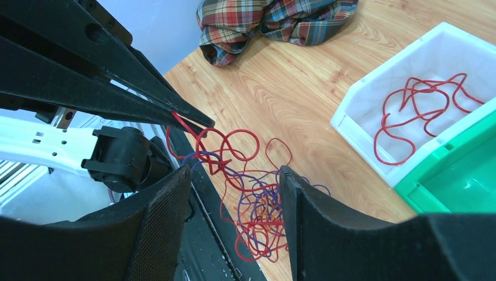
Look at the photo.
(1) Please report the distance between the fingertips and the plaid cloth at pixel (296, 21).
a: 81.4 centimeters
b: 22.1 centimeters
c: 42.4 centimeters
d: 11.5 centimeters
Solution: c
